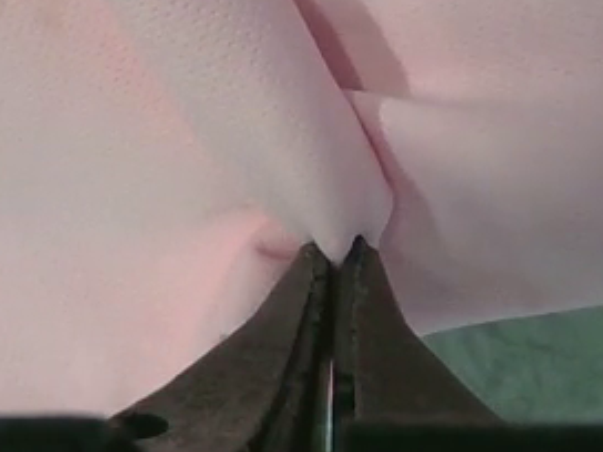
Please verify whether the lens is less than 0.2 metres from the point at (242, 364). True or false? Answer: True
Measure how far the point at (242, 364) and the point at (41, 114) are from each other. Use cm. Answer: Straight line: 7.4 centimetres.
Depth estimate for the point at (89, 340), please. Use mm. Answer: It's roughly 172 millimetres from the lens.
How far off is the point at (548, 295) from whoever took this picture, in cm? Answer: Close to 14.7 centimetres.
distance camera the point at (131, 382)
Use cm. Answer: Its depth is about 17.4 centimetres.
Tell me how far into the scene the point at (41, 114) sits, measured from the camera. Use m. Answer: Roughly 0.149 metres.
